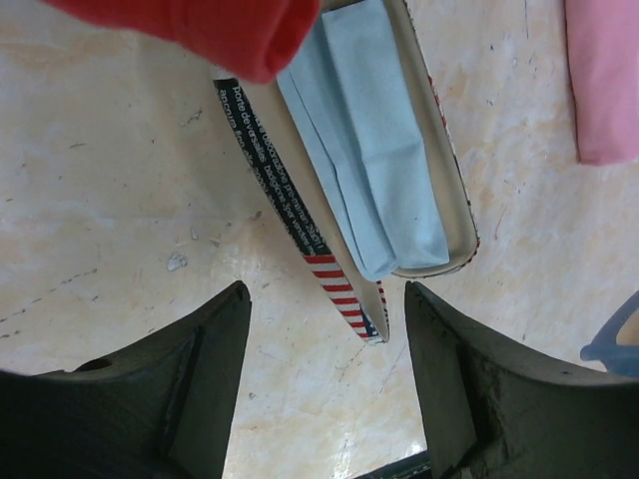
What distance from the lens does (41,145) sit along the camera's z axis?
0.143m

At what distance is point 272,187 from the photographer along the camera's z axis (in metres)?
0.142

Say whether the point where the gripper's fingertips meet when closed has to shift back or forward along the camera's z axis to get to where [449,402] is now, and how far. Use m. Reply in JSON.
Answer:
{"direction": "back", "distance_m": 0.056}

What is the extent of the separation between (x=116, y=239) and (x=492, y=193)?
24.6 cm

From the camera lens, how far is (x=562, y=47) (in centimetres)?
28.8

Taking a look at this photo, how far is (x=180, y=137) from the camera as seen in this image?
0.550 ft

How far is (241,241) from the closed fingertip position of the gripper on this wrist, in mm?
63

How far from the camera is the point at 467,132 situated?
0.843 feet

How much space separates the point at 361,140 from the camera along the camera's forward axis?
0.615ft

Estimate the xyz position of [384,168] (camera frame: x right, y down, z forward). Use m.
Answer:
(0.030, -0.036, 0.196)

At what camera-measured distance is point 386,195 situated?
0.202 metres

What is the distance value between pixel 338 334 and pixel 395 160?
11.1 centimetres

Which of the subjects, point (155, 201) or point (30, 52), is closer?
point (30, 52)

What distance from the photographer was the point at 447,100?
0.792 feet

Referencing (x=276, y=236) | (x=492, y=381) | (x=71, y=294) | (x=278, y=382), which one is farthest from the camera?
(x=278, y=382)

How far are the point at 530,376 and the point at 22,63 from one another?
17.8cm

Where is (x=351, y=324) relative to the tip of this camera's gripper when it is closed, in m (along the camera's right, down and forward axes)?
(0.012, 0.020, 0.030)

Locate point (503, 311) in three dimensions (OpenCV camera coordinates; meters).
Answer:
(0.151, 0.061, 0.328)

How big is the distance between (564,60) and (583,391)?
1.083 feet

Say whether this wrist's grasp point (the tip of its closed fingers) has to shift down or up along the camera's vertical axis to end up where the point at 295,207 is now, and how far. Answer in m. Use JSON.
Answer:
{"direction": "up", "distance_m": 0.031}

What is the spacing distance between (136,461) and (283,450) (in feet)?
0.634

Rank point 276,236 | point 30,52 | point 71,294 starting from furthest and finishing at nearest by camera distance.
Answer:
point 276,236
point 71,294
point 30,52

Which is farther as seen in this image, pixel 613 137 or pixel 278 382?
pixel 613 137

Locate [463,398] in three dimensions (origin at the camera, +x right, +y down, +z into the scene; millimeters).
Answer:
(30, 34, 83)

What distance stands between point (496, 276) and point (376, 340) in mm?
171

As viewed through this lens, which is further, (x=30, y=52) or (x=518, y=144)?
(x=518, y=144)

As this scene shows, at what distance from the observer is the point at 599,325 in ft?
1.431
